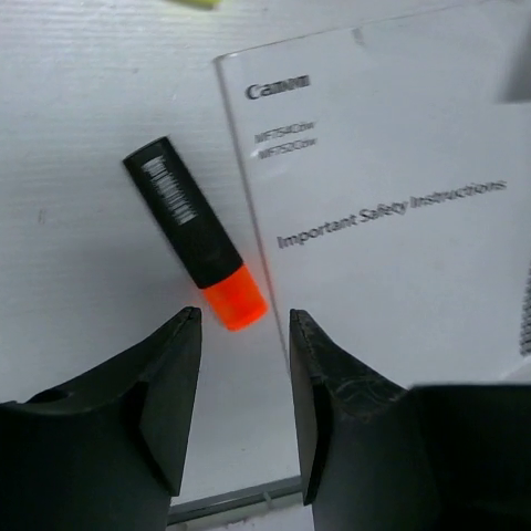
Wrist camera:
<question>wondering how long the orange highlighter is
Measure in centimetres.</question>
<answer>10.5 centimeters</answer>
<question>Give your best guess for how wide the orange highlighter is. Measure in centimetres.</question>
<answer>2.6 centimeters</answer>
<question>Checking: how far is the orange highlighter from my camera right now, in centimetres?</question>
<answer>20.9 centimeters</answer>
